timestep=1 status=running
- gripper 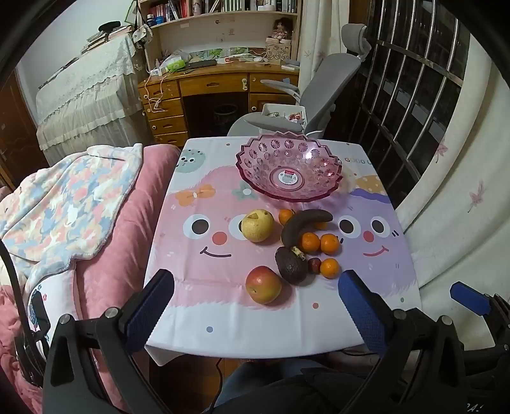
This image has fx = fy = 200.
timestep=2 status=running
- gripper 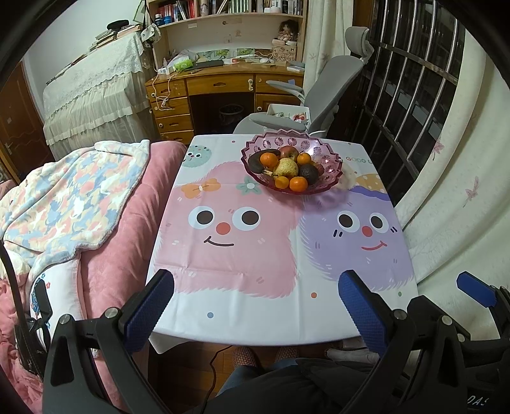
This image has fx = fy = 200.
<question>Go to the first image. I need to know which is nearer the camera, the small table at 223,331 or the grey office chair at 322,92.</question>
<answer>small table</answer>
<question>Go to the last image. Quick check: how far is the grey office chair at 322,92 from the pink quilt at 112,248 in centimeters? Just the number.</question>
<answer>109.6</answer>
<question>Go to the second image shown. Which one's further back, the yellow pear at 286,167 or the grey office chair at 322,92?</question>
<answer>grey office chair</answer>
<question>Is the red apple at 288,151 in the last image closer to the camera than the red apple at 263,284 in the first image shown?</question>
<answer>no</answer>
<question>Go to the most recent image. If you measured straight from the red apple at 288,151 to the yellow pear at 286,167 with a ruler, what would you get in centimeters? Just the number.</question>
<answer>8.3</answer>
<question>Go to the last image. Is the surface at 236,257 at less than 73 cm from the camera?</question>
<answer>yes</answer>
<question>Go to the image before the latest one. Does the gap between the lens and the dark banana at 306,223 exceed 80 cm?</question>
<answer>no</answer>
